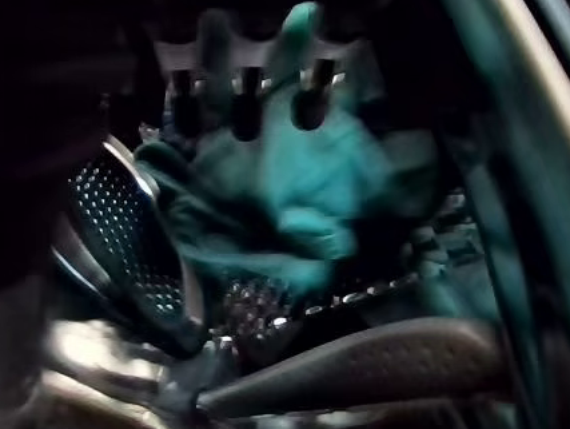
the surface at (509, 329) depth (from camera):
0.096 m
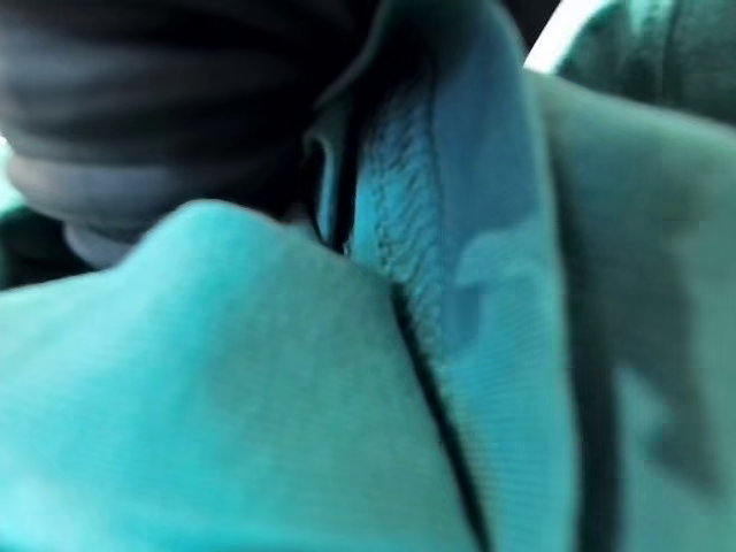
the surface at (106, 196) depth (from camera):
0.071 m
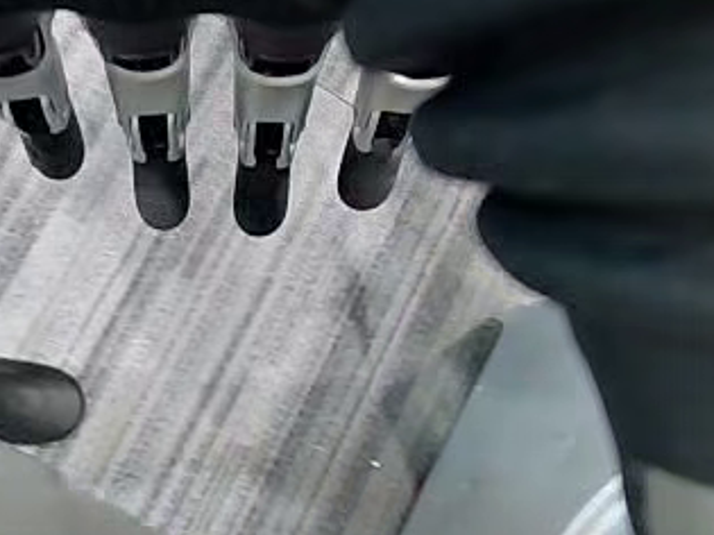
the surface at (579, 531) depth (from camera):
0.458 m
